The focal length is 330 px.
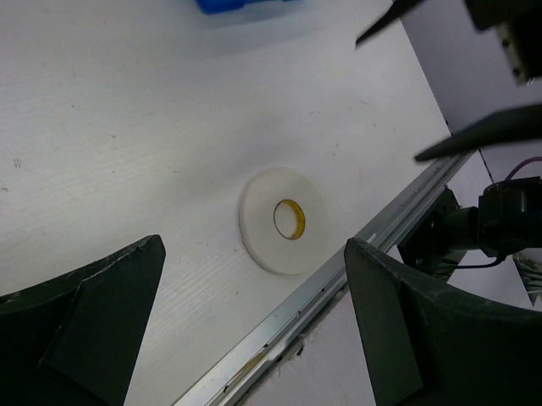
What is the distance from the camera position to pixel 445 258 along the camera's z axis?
51.5 cm

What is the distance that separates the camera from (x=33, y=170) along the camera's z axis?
22.3cm

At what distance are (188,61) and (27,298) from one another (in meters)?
0.287

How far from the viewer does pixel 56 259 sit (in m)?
0.221

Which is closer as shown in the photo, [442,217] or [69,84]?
[69,84]

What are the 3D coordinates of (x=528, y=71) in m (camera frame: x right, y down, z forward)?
(0.173, -0.089, 0.216)

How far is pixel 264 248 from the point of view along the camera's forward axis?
1.036ft

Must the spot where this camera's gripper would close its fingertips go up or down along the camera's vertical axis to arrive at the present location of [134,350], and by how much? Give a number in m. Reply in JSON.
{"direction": "down", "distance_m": 0.035}

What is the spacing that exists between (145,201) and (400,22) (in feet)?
1.944

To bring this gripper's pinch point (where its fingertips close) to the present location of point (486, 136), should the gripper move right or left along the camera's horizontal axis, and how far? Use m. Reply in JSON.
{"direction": "right", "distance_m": 0.144}

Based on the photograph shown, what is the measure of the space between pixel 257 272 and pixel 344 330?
12.7cm

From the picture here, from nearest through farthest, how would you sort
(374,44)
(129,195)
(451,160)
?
1. (129,195)
2. (374,44)
3. (451,160)

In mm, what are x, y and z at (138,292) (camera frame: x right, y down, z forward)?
(-47, 32, 122)

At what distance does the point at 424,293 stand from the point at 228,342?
0.232 meters

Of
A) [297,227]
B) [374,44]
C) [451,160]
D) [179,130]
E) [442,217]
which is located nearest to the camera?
[179,130]

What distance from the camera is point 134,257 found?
0.119m

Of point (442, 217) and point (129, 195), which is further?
point (442, 217)

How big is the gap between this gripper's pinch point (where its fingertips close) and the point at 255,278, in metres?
0.169

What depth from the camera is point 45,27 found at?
0.246 meters

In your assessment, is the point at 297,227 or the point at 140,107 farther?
the point at 297,227

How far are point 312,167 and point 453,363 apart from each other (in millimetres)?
331

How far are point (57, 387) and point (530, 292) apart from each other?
35.22 inches

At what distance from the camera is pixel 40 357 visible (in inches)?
2.75

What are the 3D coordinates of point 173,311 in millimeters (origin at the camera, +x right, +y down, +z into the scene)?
(-72, 83, 260)

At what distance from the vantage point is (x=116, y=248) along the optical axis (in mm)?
245

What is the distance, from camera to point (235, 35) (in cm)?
35.7

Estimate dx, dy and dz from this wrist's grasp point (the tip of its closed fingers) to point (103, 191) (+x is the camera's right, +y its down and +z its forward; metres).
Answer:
(-0.115, -0.028, 0.098)
